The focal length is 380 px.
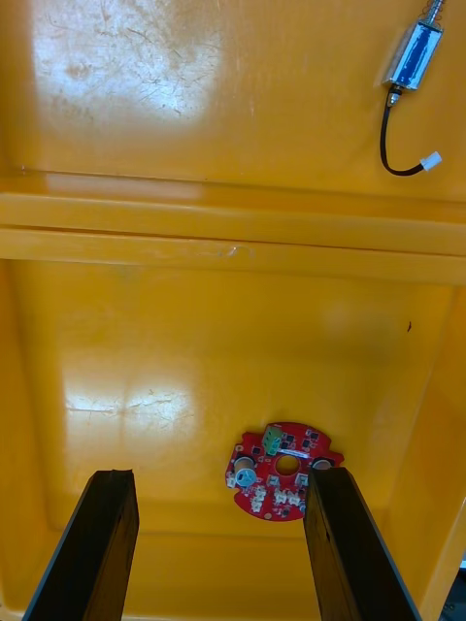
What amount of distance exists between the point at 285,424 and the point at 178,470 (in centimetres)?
9.8

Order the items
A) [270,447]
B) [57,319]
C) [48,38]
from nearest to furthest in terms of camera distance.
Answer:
[48,38], [57,319], [270,447]

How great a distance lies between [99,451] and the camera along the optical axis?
0.309m

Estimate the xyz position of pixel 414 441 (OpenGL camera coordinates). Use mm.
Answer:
(150, -111, -297)

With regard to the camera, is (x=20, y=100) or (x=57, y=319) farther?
(x=57, y=319)

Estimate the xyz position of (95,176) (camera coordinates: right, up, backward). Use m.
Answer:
(-0.077, 0.076, -0.230)

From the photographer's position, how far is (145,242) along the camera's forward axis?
181mm

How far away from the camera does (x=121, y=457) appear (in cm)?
31.0

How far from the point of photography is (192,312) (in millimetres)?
262

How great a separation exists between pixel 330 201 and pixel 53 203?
0.469 ft

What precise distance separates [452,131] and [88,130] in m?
0.213

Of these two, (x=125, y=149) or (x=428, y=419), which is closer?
(x=125, y=149)

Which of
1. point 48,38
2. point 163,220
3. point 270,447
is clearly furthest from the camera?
point 270,447

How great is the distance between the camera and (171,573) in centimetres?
31.8

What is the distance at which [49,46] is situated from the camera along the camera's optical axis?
0.206 metres

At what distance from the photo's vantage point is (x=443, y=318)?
26.4 cm

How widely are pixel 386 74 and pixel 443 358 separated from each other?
189 millimetres

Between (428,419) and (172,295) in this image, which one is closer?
(172,295)

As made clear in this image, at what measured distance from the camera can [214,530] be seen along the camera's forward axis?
34.0 cm

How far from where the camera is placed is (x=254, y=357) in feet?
0.901

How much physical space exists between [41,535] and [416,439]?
0.327 meters

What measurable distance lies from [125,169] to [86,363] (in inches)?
5.50

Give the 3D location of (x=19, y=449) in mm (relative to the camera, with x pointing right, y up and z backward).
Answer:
(-153, -112, -285)
